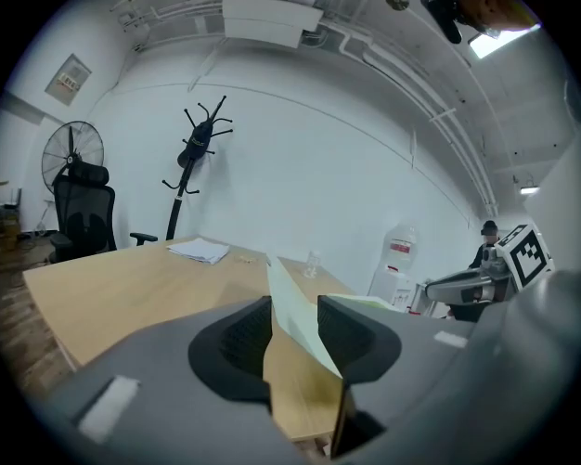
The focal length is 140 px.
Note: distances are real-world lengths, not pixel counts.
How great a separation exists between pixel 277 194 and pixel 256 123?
628 millimetres

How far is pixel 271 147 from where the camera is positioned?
0.991 metres

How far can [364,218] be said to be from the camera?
1158 millimetres

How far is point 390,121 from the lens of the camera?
118.4cm

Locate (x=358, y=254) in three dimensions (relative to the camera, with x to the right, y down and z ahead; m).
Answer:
(0.607, 0.200, 1.166)

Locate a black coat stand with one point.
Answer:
(195,149)

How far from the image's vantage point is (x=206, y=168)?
0.917 m

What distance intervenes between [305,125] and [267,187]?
656 millimetres

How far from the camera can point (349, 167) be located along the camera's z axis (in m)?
1.110

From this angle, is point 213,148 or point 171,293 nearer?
point 171,293

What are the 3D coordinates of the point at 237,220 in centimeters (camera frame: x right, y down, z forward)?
(-38.8, -8.8, 98.2)

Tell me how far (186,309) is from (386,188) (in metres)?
1.621

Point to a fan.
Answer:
(70, 151)

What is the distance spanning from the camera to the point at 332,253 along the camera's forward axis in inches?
44.16

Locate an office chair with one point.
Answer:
(83,218)

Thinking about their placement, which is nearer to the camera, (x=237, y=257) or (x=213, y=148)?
(x=237, y=257)

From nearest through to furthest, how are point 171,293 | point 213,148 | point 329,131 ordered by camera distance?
point 171,293 < point 213,148 < point 329,131

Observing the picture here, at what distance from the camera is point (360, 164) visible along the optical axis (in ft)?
3.700

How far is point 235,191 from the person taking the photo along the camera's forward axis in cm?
96.7

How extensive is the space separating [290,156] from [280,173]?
0.166 m
